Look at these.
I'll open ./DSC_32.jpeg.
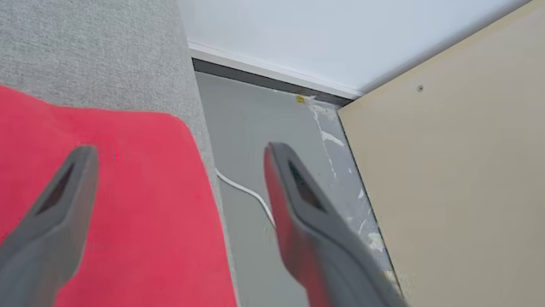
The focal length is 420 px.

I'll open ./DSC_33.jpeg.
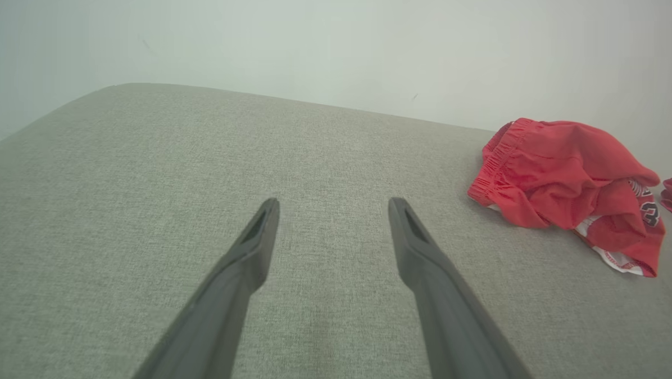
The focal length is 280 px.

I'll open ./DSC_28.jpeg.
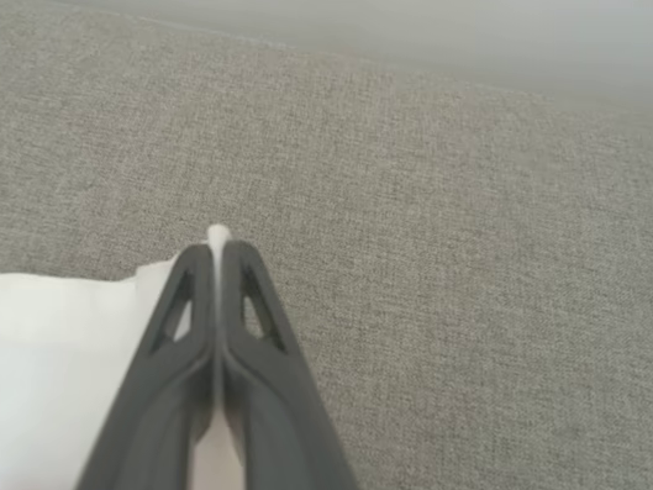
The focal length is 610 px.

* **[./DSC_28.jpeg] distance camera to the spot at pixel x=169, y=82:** 0.22m
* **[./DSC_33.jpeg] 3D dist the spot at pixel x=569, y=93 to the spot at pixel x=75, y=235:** 0.93m
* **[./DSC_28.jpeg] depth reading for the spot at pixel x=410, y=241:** 0.20m
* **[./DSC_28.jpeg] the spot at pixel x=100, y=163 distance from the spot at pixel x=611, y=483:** 0.18m
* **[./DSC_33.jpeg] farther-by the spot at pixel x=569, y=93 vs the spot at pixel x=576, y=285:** 0.43m
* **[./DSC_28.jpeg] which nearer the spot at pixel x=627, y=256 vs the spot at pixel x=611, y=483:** The spot at pixel x=611, y=483
